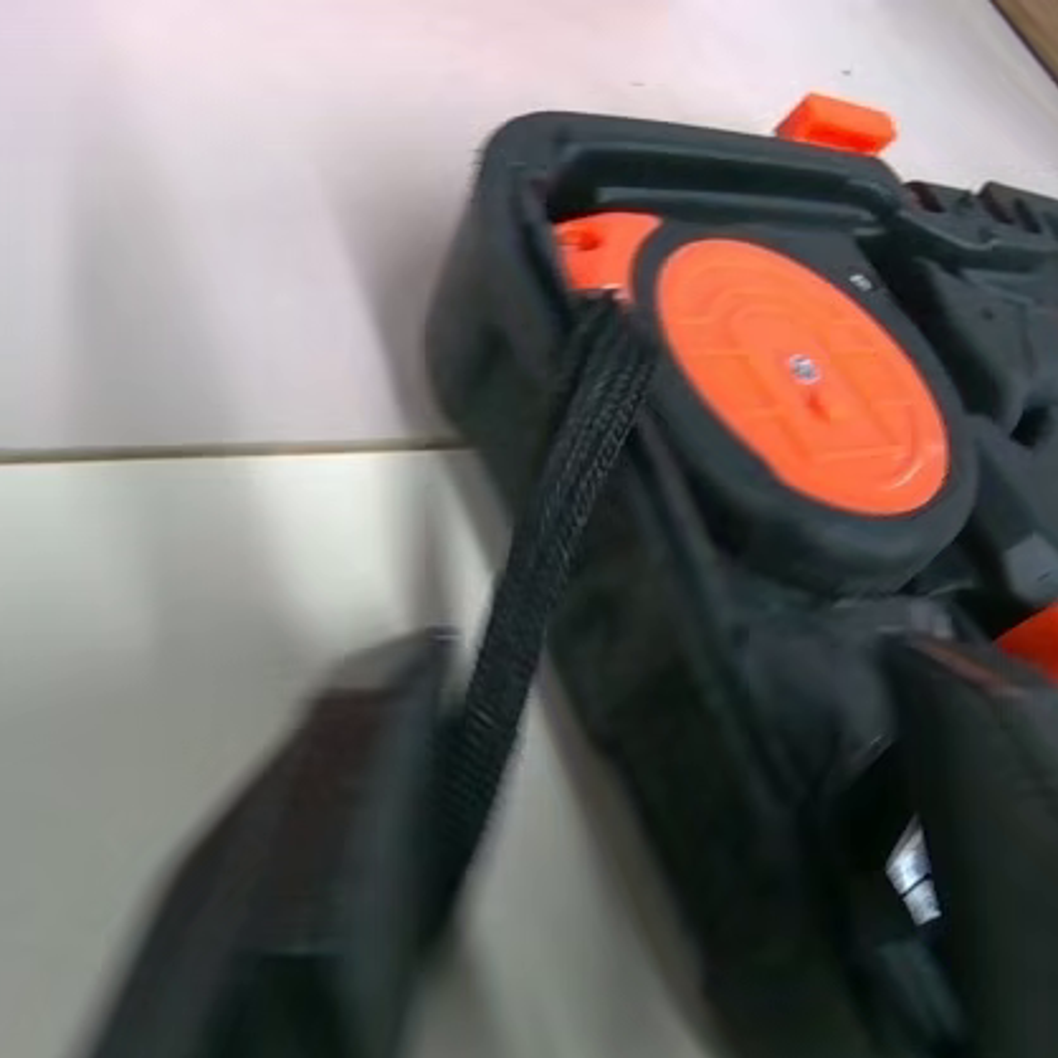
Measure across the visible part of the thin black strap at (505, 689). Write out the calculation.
True size: about 6.6 cm
Edge pixels: (429, 935), (624, 312)
Apparent size = sqrt((624 - 429)^2 + (935 - 312)^2) = 653 px
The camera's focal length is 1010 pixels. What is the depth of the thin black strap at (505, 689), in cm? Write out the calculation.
Depth = focal length * true size / apparent size = 1010 * 6.6 / 653 = 10.2 cm
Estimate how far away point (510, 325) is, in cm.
11.4
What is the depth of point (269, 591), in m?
0.108
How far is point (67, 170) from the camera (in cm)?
12.6
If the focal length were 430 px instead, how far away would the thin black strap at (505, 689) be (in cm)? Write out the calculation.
Depth = focal length * true size / apparent size = 430 * 6.6 / 653 = 4.3 cm
